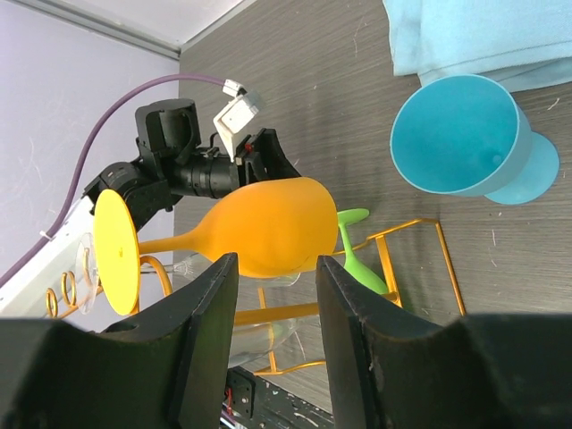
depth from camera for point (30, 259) 381 mm
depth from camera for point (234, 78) 716 mm
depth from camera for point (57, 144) 761 mm
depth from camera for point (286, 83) 604 mm
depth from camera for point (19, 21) 712 mm
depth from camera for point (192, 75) 824 mm
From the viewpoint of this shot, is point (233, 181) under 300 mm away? nope
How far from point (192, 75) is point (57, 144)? 336 mm
